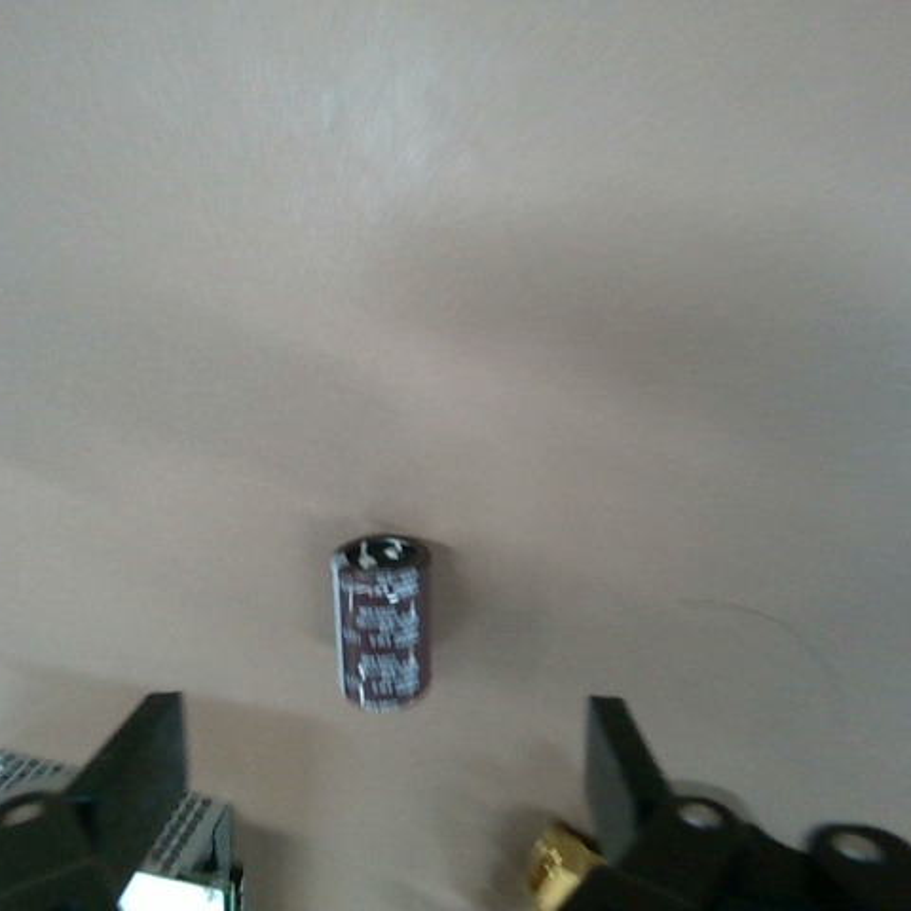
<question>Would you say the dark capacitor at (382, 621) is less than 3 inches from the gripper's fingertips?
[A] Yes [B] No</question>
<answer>[A] Yes</answer>
